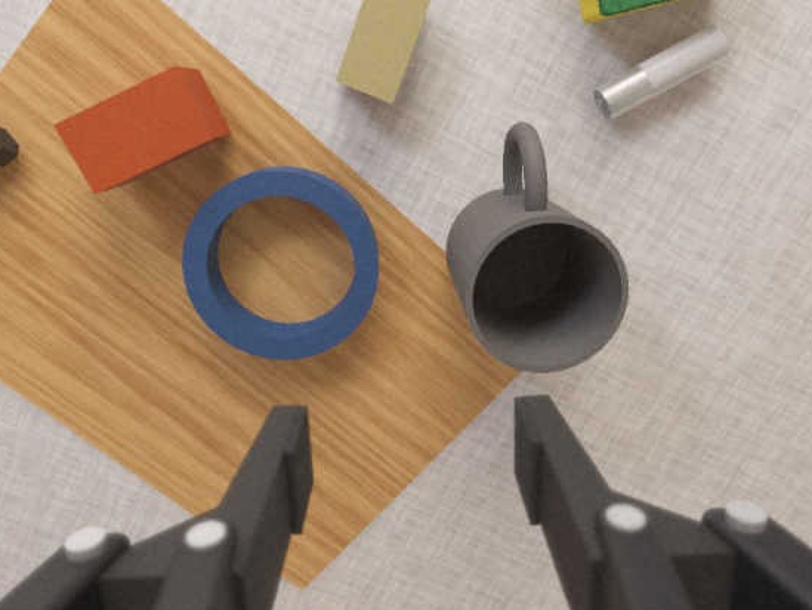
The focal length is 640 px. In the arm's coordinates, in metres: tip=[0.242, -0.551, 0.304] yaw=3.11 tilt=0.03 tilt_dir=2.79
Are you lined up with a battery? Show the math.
Battery: at (661, 71)
Going straight down, the gripper lands at: (391, 218)
Gap right in the picture ≈ 0.138 m
Gap up in the picture ≈ 0.071 m
Picture right, in the arm's axes = (cos(yaw), sin(yaw)) = (cos(3.11), sin(3.11)) = (-1.000, 0.032)
Picture up, in the arm's axes = (-sin(yaw), cos(yaw)) = (-0.032, -1.000)
Move = gap right × picture right + gap up × picture up = 0.138 × (-1.000, 0.032) + 0.071 × (-0.032, -1.000) = (-0.140, -0.067) m
Goal = tip + move = (0.242, -0.551) + (-0.140, -0.067) = (0.102, -0.618) m
Length of the move = √((-0.140)² + (-0.067)²) = 0.155 m
Lined up (within 0.02 m)? 0.155 ≥ 0.02, so no
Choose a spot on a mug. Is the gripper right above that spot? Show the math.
Mug: at (536, 271)
Going straight down, the gripper lands at: (391, 218)
Gap right in the picture ≈ 0.079 m
Gap up in the picture ≈ -0.033 m
Picture right, in the arm's axes = (cos(yaw), sin(yaw)) = (cos(3.11), sin(3.11)) = (-1.000, 0.032)
Picture up, in the arm's axes = (-sin(yaw), cos(yaw)) = (-0.032, -1.000)
Move = gap right × picture right + gap up × picture up = 0.079 × (-1.000, 0.032) + (-0.033) × (-0.032, -1.000) = (-0.078, 0.036) m
Goal = tip + move = (0.242, -0.551) + (-0.078, 0.036) = (0.164, -0.515) m
Length of the move = √((-0.078)² + 0.036²) = 0.086 m
Lined up (within 0.02 m)? 0.086 ≥ 0.02, so no
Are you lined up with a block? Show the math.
Block: at (383, 39)
Going straight down, the gripper lands at: (391, 218)
Gap right in the picture ≈ -0.001 m
Gap up in the picture ≈ 0.090 m
Picture right, in the arm's axes = (cos(yaw), sin(yaw)) = (cos(3.11), sin(3.11)) = (-1.000, 0.032)
Picture up, in the arm's axes = (-sin(yaw), cos(yaw)) = (-0.032, -1.000)
Move = gap right × picture right + gap up × picture up = -0.001 × (-1.000, 0.032) + 0.090 × (-0.032, -1.000) = (-0.002, -0.090) m
Goal = tip + move = (0.242, -0.551) + (-0.002, -0.090) = (0.240, -0.641) m
Length of the move = √((-0.002)² + (-0.090)²) = 0.090 m
Lined up (within 0.02 m)? 0.090 ≥ 0.02, so no
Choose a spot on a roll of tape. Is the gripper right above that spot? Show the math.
Roll of tape: at (244, 320)
Going straight down, the gripper lands at: (391, 218)
Gap right in the picture ≈ -0.081 m
Gap up in the picture ≈ -0.050 m
Picture right, in the arm's axes = (cos(yaw), sin(yaw)) = (cos(3.11), sin(3.11)) = (-1.000, 0.032)
Picture up, in the arm's axes = (-sin(yaw), cos(yaw)) = (-0.032, -1.000)
Move = gap right × picture right + gap up × picture up = -0.081 × (-1.000, 0.032) + (-0.050) × (-0.032, -1.000) = (0.083, 0.047) m
Goal = tip + move = (0.242, -0.551) + (0.083, 0.047) = (0.325, -0.504) m
Length of the move = √(0.083² + 0.047²) = 0.095 m
Lined up (within 0.02 m)? 0.095 ≥ 0.02, so no
